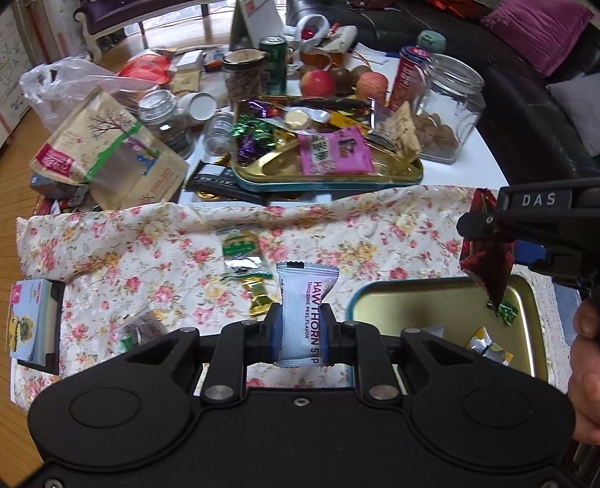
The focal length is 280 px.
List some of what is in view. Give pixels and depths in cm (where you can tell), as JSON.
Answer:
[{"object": "pale blue hawthorn strip packet", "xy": [305, 312], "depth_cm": 13.2}, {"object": "glass jar", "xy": [446, 108]}, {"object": "small box", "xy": [32, 323]}, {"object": "green packet", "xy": [241, 250], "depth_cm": 35.6}, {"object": "floral cloth", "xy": [150, 247], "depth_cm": 36.9}, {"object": "gold candy", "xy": [259, 297], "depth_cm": 33.3}]

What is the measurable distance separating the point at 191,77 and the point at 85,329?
51.9 cm

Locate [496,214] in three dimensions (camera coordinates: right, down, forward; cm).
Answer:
(10.8, -1.7, 12.8)

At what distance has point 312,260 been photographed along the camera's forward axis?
377mm

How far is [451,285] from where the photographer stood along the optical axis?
0.353 metres

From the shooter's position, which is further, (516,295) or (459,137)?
(459,137)

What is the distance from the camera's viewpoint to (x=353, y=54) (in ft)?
2.245

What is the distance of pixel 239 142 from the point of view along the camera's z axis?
0.382 m

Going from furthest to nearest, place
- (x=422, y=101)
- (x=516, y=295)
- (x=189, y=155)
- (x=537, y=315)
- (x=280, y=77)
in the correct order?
(x=280, y=77)
(x=189, y=155)
(x=422, y=101)
(x=516, y=295)
(x=537, y=315)

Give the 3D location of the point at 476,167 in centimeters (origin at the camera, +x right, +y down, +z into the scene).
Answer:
(36.6, -16.3, 49.2)

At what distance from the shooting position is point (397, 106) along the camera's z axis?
0.516 meters

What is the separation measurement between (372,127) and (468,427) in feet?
1.446

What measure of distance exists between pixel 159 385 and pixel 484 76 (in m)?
1.232

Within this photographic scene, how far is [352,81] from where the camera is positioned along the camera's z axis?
0.536 metres

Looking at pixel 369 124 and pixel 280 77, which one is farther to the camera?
pixel 280 77

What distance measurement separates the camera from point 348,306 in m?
0.324

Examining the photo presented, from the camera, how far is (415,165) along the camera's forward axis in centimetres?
43.1

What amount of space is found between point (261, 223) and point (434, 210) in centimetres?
27.4
